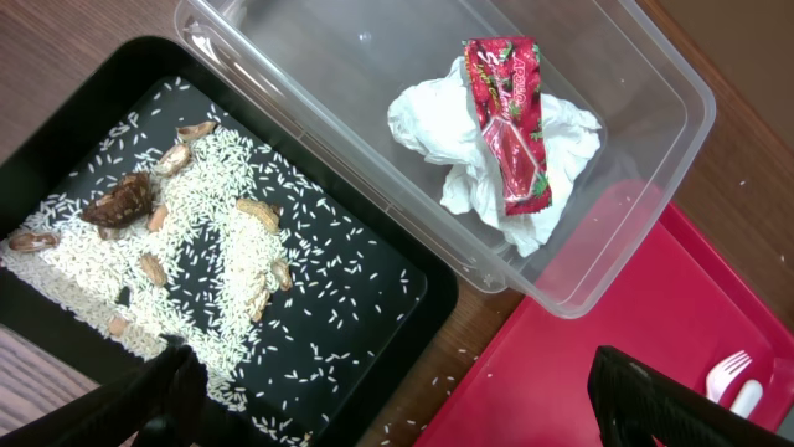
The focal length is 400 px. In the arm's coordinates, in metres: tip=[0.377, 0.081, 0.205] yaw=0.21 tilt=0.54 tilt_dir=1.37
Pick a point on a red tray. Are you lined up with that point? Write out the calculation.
Red tray: at (622, 335)
Spot straight below the gripper: (329, 278)
Offset right in the picture ≈ 0.266 m
Offset up in the picture ≈ -0.057 m
Picture right, in the arm's axes = (cos(yaw), sin(yaw)) = (cos(0.21), sin(0.21)) = (0.978, 0.208)
Picture up, in the arm's axes = (-sin(yaw), cos(yaw)) = (-0.208, 0.978)
Move = offset right × picture right + offset up × picture up = 0.266 × (0.978, 0.208) + (-0.057) × (-0.208, 0.978) = (0.272, 0.000) m
Goal = tip + move = (0.377, 0.081) + (0.272, 0.000) = (0.649, 0.081) m
Distance to move = √(0.272² + 0.000²) = 0.272 m
Lined up (within 0.02 m)? 0.272 ≥ 0.02, so no
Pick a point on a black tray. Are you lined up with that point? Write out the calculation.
Black tray: at (347, 309)
Spot straight below the gripper: (329, 278)
Offset right in the picture ≈ 0.014 m
Offset up in the picture ≈ -0.024 m
Picture right, in the arm's axes = (cos(yaw), sin(yaw)) = (cos(0.21), sin(0.21)) = (0.978, 0.208)
Picture up, in the arm's axes = (-sin(yaw), cos(yaw)) = (-0.208, 0.978)
Move = offset right × picture right + offset up × picture up = 0.014 × (0.978, 0.208) + (-0.024) × (-0.208, 0.978) = (0.019, -0.021) m
Goal = tip + move = (0.377, 0.081) + (0.019, -0.021) = (0.396, 0.060) m
Distance to move = √(0.019² + (-0.021)²) = 0.028 m
Lined up (within 0.02 m)? 0.028 ≥ 0.02, so no
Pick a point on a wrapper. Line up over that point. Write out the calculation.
Wrapper: at (509, 106)
Spot straight below the gripper: (329, 278)
Offset right in the picture ≈ 0.121 m
Offset up in the picture ≈ 0.126 m
Picture right, in the arm's axes = (cos(yaw), sin(yaw)) = (cos(0.21), sin(0.21)) = (0.978, 0.208)
Picture up, in the arm's axes = (-sin(yaw), cos(yaw)) = (-0.208, 0.978)
Move = offset right × picture right + offset up × picture up = 0.121 × (0.978, 0.208) + 0.126 × (-0.208, 0.978) = (0.092, 0.148) m
Goal = tip + move = (0.377, 0.081) + (0.092, 0.148) = (0.469, 0.229) m
Distance to move = √(0.092² + 0.148²) = 0.174 m
Already lined up (within 0.02 m)? 0.174 ≥ 0.02, so no
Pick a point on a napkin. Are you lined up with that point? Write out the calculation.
Napkin: at (459, 157)
Spot straight below the gripper: (329, 278)
Offset right in the picture ≈ 0.086 m
Offset up in the picture ≈ 0.088 m
Picture right, in the arm's axes = (cos(yaw), sin(yaw)) = (cos(0.21), sin(0.21)) = (0.978, 0.208)
Picture up, in the arm's axes = (-sin(yaw), cos(yaw)) = (-0.208, 0.978)
Move = offset right × picture right + offset up × picture up = 0.086 × (0.978, 0.208) + 0.088 × (-0.208, 0.978) = (0.066, 0.104) m
Goal = tip + move = (0.377, 0.081) + (0.066, 0.104) = (0.443, 0.185) m
Distance to move = √(0.066² + 0.104²) = 0.123 m
Lined up (within 0.02 m)? 0.123 ≥ 0.02, so no
